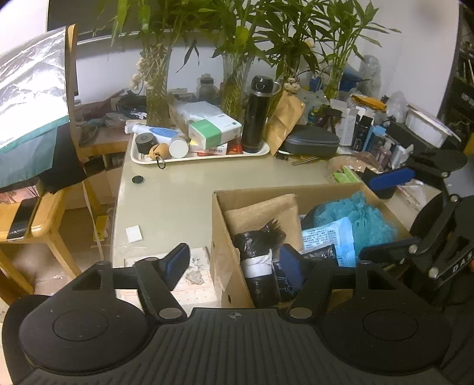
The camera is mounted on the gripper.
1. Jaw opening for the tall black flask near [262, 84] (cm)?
approx. 6.1 cm
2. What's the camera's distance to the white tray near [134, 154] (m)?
approx. 0.576 m
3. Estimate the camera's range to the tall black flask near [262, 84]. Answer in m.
approx. 0.538 m
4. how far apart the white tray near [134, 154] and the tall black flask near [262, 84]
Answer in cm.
approx. 40.9 cm
